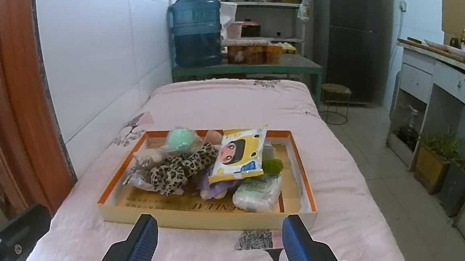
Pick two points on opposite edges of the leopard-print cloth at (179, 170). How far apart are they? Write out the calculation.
Actual size: about 11.1 cm
Edges: (153, 186), (217, 148)
Apparent size = sqrt((217 - 153)^2 + (186 - 148)^2) = 74 px
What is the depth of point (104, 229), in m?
0.32
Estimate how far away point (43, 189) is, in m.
0.35
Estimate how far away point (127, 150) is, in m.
0.51
